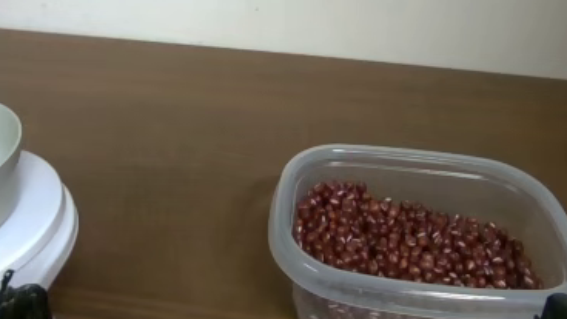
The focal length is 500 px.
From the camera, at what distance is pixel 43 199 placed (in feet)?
1.028

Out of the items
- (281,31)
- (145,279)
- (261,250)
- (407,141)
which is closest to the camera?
(145,279)

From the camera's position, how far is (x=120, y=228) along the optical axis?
1.165 feet

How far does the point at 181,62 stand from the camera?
583 mm

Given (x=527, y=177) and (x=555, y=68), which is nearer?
(x=527, y=177)

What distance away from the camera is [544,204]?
282 mm

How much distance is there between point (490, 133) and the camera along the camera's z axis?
1.622 ft

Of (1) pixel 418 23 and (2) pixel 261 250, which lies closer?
(2) pixel 261 250

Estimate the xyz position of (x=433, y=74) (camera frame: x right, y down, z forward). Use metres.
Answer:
(0.184, -0.104, 0.601)

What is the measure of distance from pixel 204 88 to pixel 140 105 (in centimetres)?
7.2

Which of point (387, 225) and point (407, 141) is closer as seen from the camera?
point (387, 225)

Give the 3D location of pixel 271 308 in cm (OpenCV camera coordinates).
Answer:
(-0.7, 9.0, 30.7)

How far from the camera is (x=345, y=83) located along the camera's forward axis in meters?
0.563

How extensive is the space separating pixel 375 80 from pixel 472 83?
118 millimetres

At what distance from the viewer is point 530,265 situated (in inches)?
11.13

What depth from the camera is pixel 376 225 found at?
0.296m

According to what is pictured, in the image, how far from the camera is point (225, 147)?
0.447 meters

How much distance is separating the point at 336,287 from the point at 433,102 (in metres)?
0.360

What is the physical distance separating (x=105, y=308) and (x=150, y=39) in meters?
0.412

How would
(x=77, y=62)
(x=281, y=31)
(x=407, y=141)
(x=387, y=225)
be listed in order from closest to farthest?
1. (x=387, y=225)
2. (x=407, y=141)
3. (x=77, y=62)
4. (x=281, y=31)

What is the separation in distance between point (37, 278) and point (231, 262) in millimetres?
114

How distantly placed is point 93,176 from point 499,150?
36.3 cm

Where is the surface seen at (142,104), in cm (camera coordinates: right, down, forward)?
(-14.0, -5.6, 50.0)
